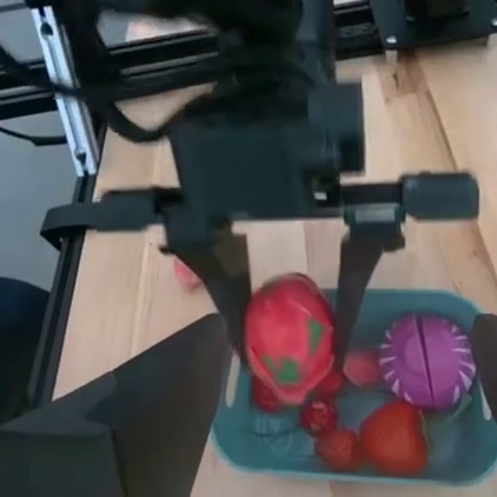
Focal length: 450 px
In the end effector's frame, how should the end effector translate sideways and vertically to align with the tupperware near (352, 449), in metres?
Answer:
0.011 to the right, 0.144 down
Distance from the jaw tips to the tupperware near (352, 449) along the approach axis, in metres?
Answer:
0.107
